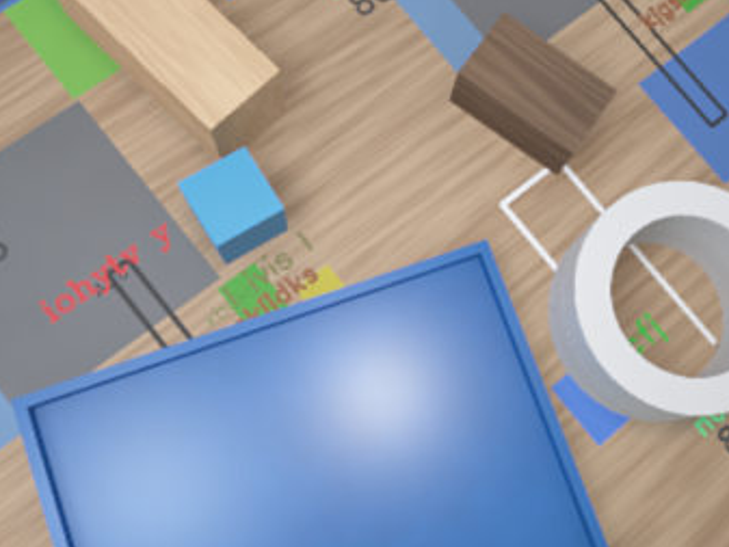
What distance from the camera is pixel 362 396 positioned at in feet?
1.290

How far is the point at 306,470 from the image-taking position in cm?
38.4

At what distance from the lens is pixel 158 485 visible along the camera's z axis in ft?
1.250

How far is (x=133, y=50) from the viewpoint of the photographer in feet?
1.254

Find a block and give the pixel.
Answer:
[234,206]

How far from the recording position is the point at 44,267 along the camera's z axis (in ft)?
1.331

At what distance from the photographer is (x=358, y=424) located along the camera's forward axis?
0.390 meters

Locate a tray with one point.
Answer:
(345, 496)

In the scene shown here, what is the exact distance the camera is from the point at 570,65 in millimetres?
406

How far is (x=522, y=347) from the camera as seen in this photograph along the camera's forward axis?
39.2 centimetres
